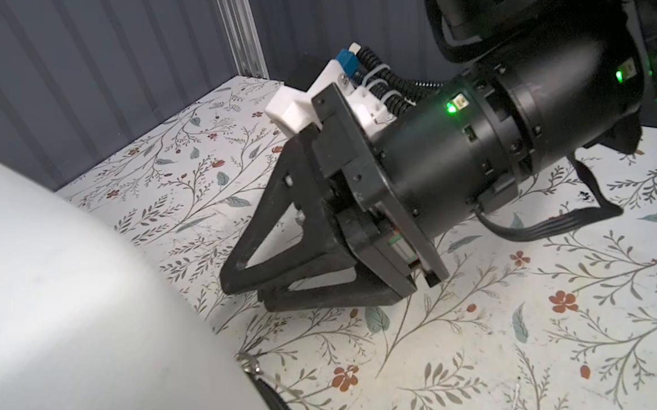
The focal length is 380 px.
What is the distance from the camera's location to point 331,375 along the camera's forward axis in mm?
252

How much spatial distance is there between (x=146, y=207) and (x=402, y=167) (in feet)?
1.201

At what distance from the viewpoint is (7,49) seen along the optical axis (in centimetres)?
48.4

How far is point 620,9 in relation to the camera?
14.9cm

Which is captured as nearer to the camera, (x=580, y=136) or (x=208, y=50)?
(x=580, y=136)

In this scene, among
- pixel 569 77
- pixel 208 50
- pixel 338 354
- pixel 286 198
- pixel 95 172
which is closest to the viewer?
pixel 569 77

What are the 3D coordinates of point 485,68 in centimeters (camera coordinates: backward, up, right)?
(-16.7, 5.4, 6.8)

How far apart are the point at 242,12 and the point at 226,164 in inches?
13.53

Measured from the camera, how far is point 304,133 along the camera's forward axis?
0.191m

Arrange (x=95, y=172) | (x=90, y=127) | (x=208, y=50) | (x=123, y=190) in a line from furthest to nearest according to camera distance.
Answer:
(x=208, y=50) → (x=90, y=127) → (x=95, y=172) → (x=123, y=190)

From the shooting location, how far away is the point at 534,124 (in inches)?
6.08

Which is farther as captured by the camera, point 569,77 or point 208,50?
point 208,50

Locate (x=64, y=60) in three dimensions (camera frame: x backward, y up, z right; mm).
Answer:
(-533, 170, -336)

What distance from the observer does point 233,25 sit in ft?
2.360

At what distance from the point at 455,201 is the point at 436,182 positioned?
12 millimetres

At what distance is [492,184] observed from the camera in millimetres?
166

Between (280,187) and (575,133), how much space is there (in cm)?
13.4

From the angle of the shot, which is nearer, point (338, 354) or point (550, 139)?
point (550, 139)

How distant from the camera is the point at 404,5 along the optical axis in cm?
54.5

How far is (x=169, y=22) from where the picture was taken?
2.084 feet

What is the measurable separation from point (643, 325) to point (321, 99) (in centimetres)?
25.0

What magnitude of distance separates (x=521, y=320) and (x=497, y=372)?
1.74 inches

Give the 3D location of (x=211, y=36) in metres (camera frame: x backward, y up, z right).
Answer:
(-0.699, 0.266, -0.197)
